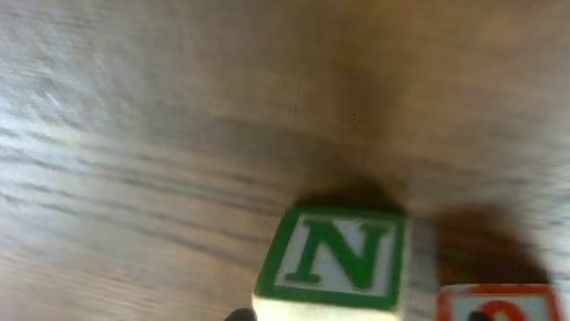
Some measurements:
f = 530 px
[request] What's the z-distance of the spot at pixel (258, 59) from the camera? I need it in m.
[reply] 0.105 metres.
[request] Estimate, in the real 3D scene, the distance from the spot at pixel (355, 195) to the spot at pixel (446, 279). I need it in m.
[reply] 0.032 metres.
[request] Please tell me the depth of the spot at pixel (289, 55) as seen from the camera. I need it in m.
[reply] 0.103 metres.
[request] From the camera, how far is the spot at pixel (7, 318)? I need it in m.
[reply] 0.180 metres.
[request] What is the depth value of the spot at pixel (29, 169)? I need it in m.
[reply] 0.139 metres.
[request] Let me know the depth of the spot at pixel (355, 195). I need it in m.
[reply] 0.118 metres.
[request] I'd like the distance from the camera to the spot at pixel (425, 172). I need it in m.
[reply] 0.110 metres.
